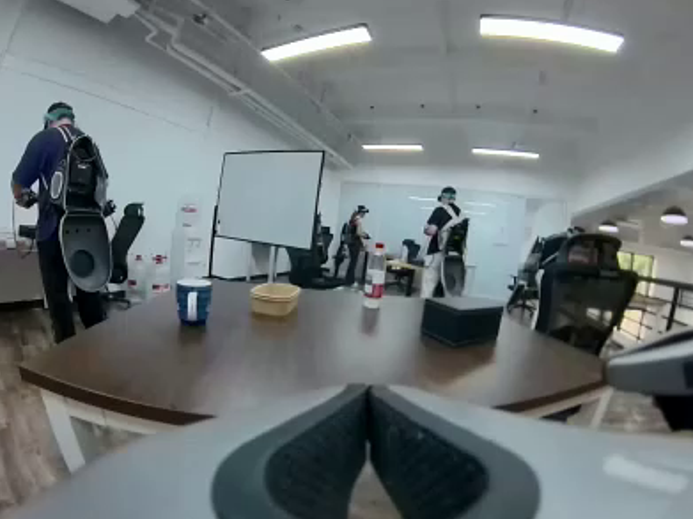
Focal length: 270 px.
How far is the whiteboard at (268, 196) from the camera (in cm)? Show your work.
Actual size ≈ 91.7 cm
Endpoints: (263, 242), (274, 152)
Apparent size = sqrt((274 - 263)^2 + (242 - 152)^2) = 91 px
Distance = focal length * actual size / apparent size = 270 * 91.7 / 91 = 272.1 cm
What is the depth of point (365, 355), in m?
0.54
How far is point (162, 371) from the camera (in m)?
0.34
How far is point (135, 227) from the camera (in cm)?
229.1
